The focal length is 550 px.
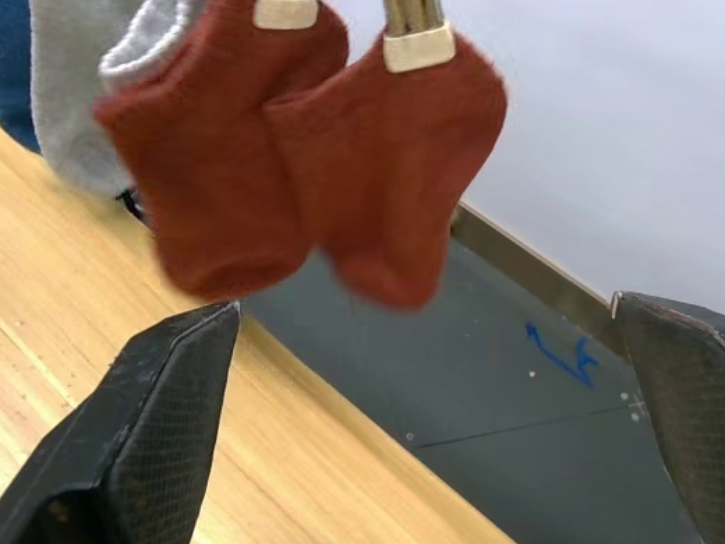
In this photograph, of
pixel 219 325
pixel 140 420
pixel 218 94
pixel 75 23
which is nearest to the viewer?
pixel 140 420

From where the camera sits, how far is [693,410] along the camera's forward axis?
7.6 centimetres

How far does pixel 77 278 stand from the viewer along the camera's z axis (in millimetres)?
336

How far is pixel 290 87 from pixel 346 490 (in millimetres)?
203

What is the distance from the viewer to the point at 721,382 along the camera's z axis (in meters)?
0.070

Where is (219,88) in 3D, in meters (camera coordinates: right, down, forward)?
(-0.048, -0.062, 0.182)

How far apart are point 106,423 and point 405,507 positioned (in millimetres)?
248

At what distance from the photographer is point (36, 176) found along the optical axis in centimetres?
37.7

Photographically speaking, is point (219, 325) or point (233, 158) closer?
point (219, 325)

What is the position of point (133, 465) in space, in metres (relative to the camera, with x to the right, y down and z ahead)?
(-0.026, 0.022, 0.063)

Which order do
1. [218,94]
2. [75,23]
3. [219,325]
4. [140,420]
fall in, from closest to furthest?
[140,420]
[219,325]
[218,94]
[75,23]

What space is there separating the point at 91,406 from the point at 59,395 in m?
0.263

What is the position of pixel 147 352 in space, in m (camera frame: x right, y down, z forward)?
(-0.030, 0.011, 0.076)

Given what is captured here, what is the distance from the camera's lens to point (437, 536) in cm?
27.8

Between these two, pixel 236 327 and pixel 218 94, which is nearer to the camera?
pixel 236 327

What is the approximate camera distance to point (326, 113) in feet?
0.594

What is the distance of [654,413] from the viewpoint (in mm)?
91

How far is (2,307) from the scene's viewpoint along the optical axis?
31.8cm

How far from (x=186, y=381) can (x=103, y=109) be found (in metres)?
0.151

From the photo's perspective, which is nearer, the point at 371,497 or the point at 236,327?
the point at 236,327

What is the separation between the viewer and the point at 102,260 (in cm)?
34.6

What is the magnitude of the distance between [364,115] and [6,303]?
0.261 m

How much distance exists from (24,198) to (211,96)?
0.252 m
